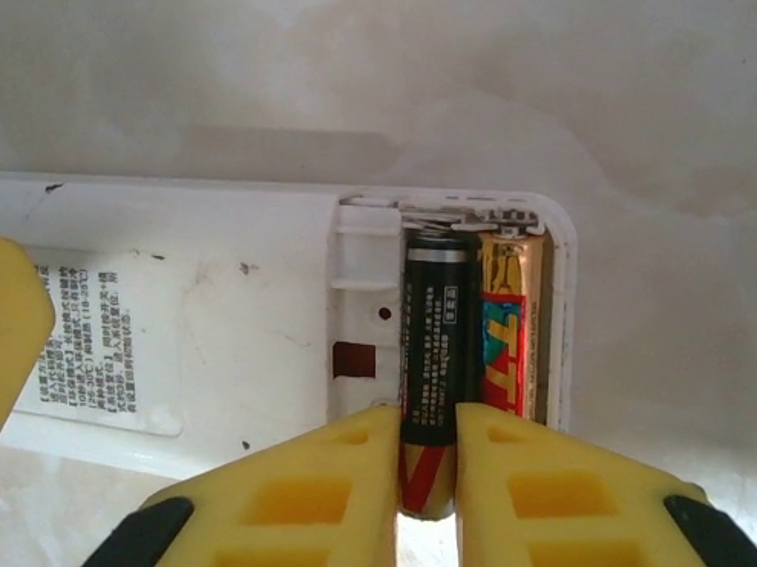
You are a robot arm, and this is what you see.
Does the black battery at 439,321 fall inside a 3 centimeters band around the gripper's pointing axis? (Note: this means at most that distance away.) Yes
Is the gold battery at 507,321 offset to the right relative to the end effector? Yes
